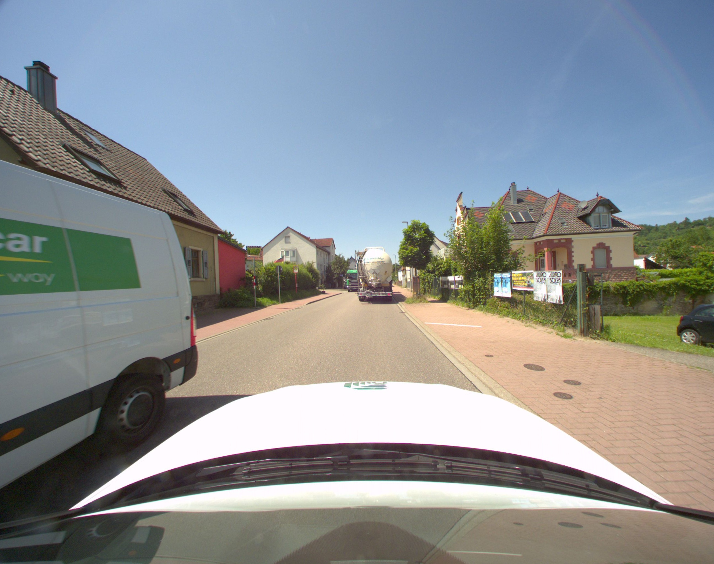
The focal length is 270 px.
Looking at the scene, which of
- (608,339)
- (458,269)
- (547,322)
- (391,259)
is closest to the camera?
(608,339)

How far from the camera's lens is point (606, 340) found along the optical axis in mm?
6024

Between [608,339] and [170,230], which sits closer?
[170,230]

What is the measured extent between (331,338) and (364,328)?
5.89 ft

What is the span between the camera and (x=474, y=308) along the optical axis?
480 inches

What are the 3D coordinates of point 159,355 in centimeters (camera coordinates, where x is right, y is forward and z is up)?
(-219, 288, -79)

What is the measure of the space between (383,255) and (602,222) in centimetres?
2576

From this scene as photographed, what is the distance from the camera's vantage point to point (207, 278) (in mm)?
3769

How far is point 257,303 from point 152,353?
15.1 metres

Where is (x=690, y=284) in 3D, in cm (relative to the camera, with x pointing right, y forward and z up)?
(2589, 2104, -34)

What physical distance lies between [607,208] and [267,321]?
34598 mm

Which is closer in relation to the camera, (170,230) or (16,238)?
(16,238)

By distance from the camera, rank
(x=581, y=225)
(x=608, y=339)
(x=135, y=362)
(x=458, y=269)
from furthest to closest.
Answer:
(x=581, y=225) > (x=458, y=269) > (x=608, y=339) > (x=135, y=362)

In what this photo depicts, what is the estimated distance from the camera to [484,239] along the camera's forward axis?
11.9m

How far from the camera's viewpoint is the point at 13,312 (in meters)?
1.74

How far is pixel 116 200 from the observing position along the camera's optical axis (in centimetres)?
273

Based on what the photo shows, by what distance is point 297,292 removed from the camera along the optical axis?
24997 mm

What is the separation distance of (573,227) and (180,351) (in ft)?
115

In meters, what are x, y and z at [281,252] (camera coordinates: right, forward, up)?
(-15.43, 51.12, 5.25)

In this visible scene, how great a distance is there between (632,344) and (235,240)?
56688 millimetres

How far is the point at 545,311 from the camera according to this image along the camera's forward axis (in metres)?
7.77

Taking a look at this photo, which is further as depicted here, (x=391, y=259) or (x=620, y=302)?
(x=620, y=302)

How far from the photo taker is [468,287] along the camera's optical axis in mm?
11768
